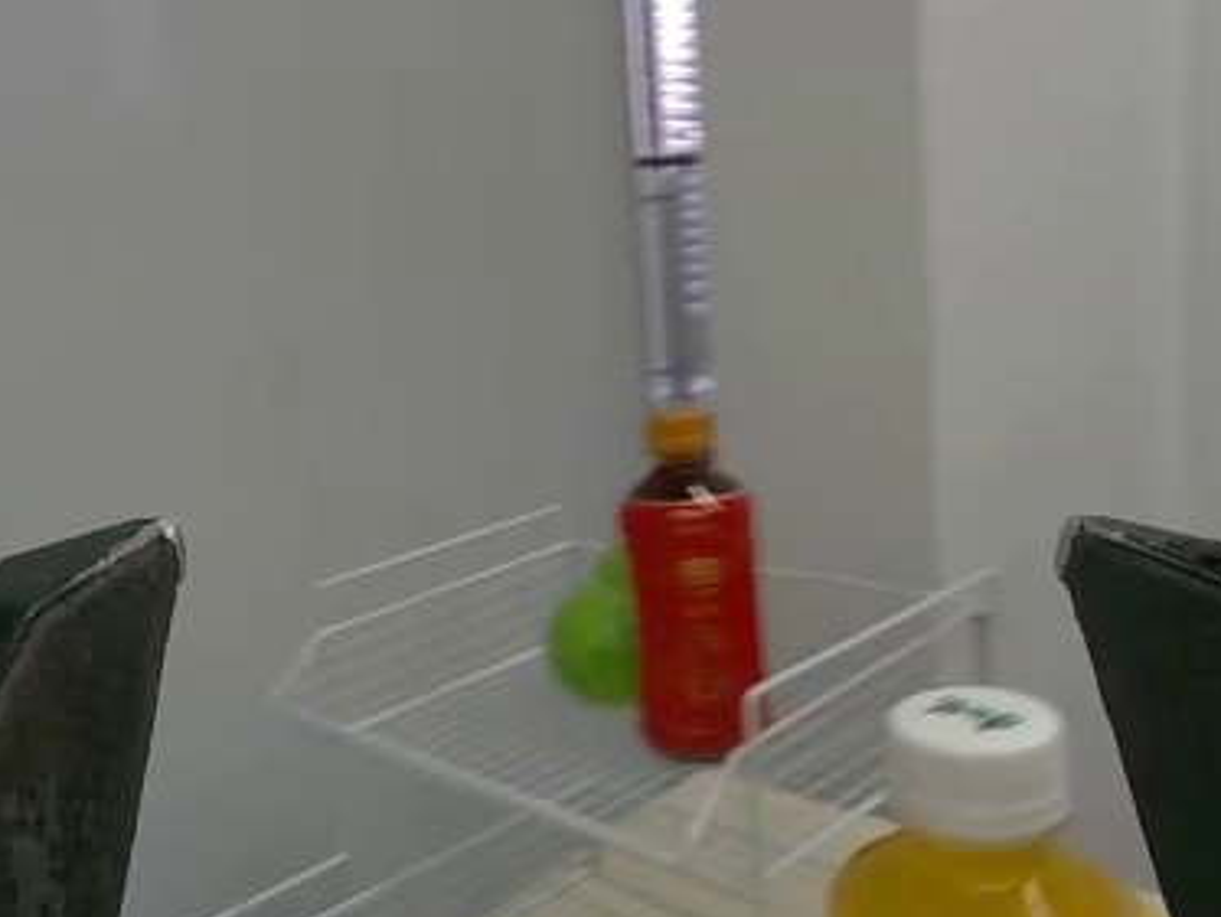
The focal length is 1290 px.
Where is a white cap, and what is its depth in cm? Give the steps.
Location: (977, 758)
Opposite edges: (889, 763), (1065, 763)
Size in the image = 1065 - 889 = 176 px
True size ~ 2.9 cm
Distance = focal length * true size / size in the image = 1290 * 2.9 / 176 = 21.3 cm
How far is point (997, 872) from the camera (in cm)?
21.6
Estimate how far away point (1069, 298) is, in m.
0.820
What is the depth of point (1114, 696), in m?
0.094
